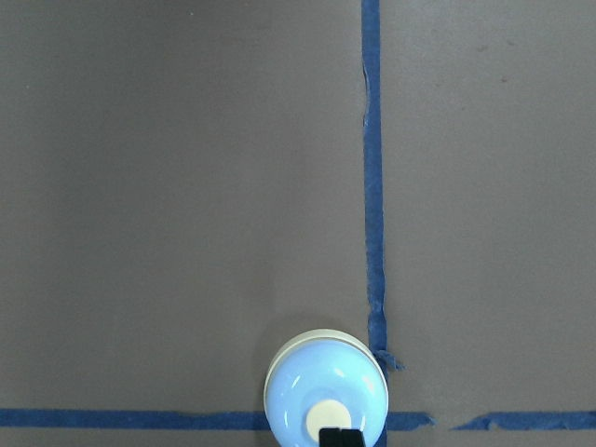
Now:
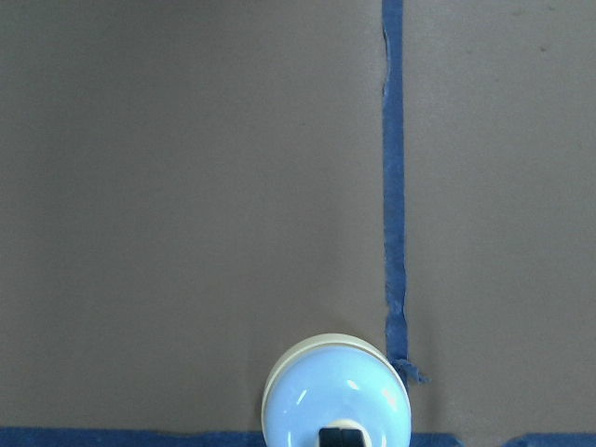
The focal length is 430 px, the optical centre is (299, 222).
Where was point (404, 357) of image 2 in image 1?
[384, 348]
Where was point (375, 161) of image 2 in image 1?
[358, 182]
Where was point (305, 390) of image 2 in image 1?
[299, 377]
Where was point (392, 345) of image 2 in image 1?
[373, 338]
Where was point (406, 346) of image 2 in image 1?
[385, 339]
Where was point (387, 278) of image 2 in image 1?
[369, 282]
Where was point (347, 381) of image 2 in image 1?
[333, 369]
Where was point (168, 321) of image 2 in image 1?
[184, 321]
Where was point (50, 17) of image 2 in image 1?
[78, 63]
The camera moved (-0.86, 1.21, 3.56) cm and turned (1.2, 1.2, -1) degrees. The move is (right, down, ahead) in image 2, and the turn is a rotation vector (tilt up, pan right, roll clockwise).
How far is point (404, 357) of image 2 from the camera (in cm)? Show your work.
Same point in image 1: (384, 348)
Lens distortion: small
Corrected for the turn = (384, 348) rotated by (-1.2, -1.2, 1) degrees = (373, 359)
Shift in x = 373 - 404 = -31 px
Pixels from centre = 373 - 299 = 74 px
Depth = (focal length × move right - pixels from centre × move ahead) / shift = (430 × (-0.86) - 74 × 3.56) / (-31) = (-369.8 - 263.44) / (-31) = -633.24 / (-31) = 20.4 cm
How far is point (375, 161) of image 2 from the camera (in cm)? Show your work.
Same point in image 1: (358, 182)
Lens distortion: small
Corrected for the turn = (358, 182) rotated by (-1.2, -1.2, 1) degrees = (349, 192)
Shift in y = 192 - 161 = 31 px
Pixels from centre = 192 - 222 = -30 px
Depth = (focal length × move down - pixels from centre × move ahead) / shift = (430 × 1.21 - (-30) × 3.56) / 31 = (520.3 - (-106.8)) / 31 = 627.1 / 31 = 20.2 cm
